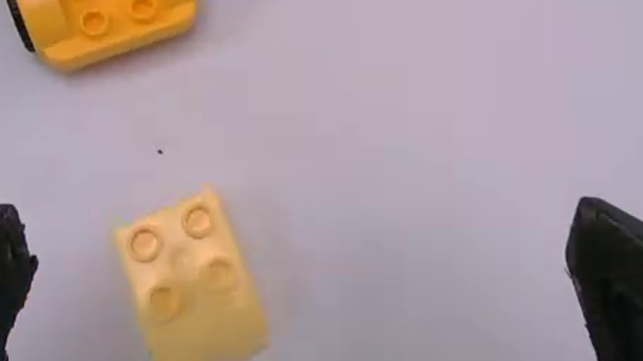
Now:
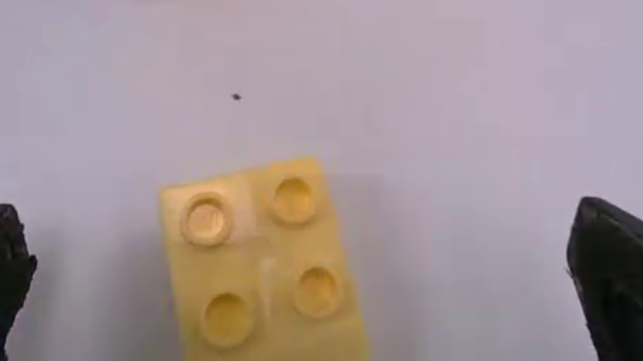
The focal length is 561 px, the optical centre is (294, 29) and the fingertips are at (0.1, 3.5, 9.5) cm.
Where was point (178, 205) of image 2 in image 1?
[124, 236]
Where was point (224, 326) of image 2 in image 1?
[161, 307]
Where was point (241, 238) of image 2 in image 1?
[167, 250]
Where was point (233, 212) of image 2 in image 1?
[161, 235]
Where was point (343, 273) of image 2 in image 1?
[234, 261]
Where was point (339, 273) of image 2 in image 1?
[231, 261]
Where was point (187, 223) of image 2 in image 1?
[132, 246]
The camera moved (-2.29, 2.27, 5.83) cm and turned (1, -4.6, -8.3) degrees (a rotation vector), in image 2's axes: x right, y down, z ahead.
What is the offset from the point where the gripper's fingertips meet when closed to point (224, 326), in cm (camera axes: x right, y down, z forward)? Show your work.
Match in image 1: (161, 307)
Lens distortion: small
With the camera's turn undone = (161, 307) rotated by (-1, 4.6, 8.3) degrees = (168, 295)
Shift in x = 168 − 224 = -56 px
Pixels from centre = 168 − 294 = -126 px
Depth = (focal length × move right − pixels from centre × move ahead) / shift = (561 × (-2.29) − (-126) × 5.83) / (-56) = (-1284.69 − (-734.58)) / (-56) = -550.11 / (-56) = 9.8 cm
Right of the camera = (x − centre x) × depth / focal length = (224 − 294) × 9.8 / 561 = -1.2 cm
Down from the camera = (y − centre y) × depth / focal length = (326 − 29) × 9.8 / 561 = 5.2 cm
Offset = (right, down, depth) − fingertips = (-1.2, 5.2, 9.8) − (0.1, 3.5, 9.5) = (-1.3, 1.7, 0.3) cm
Between the fingers? maybe
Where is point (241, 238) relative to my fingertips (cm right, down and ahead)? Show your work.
Match in image 1: (167, 250)
Lens distortion: small
With the camera's turn undone = (167, 250) rotated by (-1, 4.6, 8.3) degrees = (182, 240)
Shift in x = 182 − 241 = -59 px
Pixels from centre = 182 − 294 = -112 px
Depth = (focal length × move right − pixels from centre × move ahead) / shift = (561 × (-2.29) − (-112) × 5.83) / (-59) = (-1284.69 − (-652.96)) / (-59) = -631.73 / (-59) = 10.7 cm
Right of the camera = (x − centre x) × depth / focal length = (241 − 294) × 10.7 / 561 = -1.0 cm
Down from the camera = (y − centre y) × depth / focal length = (238 − 29) × 10.7 / 561 = 4.0 cm
Offset = (right, down, depth) − fingertips = (-1.0, 4.0, 10.7) − (0.1, 3.5, 9.5) = (-1.1, 0.5, 1.2) cm
Between the fingers? maybe
